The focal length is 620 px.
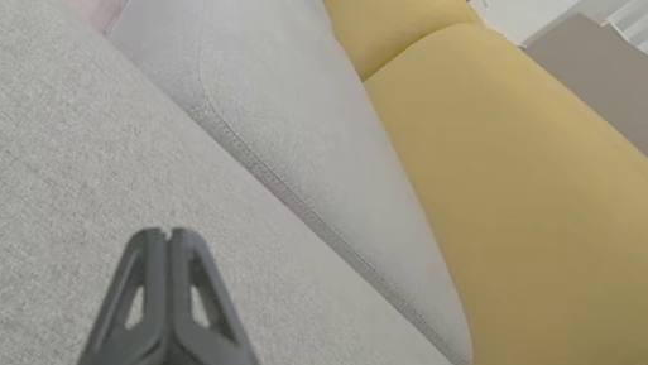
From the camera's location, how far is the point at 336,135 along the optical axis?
815 mm

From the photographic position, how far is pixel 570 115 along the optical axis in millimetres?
1228

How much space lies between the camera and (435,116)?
56.45 inches

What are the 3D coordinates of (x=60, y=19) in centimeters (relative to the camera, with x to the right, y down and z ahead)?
(-15.1, -9.6, 33.9)

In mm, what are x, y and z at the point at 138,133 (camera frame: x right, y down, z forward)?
(-96, -26, 313)

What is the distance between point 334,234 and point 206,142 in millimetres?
304

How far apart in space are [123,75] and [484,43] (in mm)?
1328

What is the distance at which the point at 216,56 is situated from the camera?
0.694m

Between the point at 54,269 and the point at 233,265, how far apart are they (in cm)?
11.8

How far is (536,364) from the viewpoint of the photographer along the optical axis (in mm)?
875

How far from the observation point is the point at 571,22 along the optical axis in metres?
1.934

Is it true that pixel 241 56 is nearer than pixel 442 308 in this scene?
Yes

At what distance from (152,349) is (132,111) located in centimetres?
27.2

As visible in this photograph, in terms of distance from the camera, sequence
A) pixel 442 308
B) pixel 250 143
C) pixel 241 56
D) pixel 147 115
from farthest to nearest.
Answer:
pixel 442 308
pixel 241 56
pixel 250 143
pixel 147 115

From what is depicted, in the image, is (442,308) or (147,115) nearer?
(147,115)

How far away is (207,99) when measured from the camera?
24.34 inches

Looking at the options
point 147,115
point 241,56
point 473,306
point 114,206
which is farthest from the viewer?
point 473,306

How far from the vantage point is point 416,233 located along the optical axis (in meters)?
0.880

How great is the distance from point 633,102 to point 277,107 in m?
1.134

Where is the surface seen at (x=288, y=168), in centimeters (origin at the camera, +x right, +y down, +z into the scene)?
(-3.8, -1.4, 65.7)

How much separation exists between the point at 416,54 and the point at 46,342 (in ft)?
5.250

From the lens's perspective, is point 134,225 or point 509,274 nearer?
point 134,225

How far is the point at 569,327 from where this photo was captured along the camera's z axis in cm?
88.6
